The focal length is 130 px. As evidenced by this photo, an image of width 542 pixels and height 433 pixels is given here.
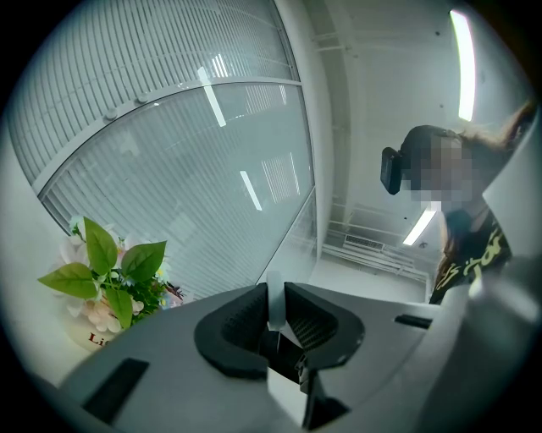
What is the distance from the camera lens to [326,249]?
3.19 meters

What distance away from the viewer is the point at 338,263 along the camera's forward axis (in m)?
3.12

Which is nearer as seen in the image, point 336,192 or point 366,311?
point 366,311

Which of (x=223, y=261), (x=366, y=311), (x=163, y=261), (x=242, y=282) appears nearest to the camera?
(x=366, y=311)

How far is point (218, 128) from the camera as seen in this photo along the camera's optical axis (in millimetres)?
421

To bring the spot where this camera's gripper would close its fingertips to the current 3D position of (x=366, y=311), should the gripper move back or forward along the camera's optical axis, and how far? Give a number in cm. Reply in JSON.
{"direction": "back", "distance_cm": 6.0}

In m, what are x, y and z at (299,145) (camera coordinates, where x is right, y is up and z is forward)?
(0.245, 0.656, 1.019)

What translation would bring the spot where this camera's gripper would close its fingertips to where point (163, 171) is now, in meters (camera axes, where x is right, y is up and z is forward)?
(-0.341, 0.203, 0.205)

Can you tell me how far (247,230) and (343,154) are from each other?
2.28 m

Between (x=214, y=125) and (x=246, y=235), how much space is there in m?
0.55

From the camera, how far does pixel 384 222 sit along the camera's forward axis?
7.876 feet

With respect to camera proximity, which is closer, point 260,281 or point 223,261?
point 223,261

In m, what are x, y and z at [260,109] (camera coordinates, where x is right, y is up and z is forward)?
(-0.059, 0.596, 0.565)

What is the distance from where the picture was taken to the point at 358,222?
9.250 feet

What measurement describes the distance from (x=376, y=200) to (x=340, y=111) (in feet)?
6.01

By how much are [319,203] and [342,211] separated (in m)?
1.38

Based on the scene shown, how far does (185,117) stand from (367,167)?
2.63 metres

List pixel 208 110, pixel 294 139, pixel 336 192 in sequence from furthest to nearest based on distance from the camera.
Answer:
pixel 336 192 → pixel 294 139 → pixel 208 110

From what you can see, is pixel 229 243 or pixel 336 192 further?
pixel 336 192

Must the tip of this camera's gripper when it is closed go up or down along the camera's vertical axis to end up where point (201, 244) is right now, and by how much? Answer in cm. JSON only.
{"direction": "down", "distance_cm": 5.2}

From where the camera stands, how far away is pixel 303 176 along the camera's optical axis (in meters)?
1.22

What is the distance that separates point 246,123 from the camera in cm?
52.7

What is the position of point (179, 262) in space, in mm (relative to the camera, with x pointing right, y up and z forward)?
(-350, -166, 416)

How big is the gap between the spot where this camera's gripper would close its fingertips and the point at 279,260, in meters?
1.07

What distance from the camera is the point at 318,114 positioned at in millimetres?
1169

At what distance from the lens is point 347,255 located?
2.88 m

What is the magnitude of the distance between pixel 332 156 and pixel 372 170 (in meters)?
0.78
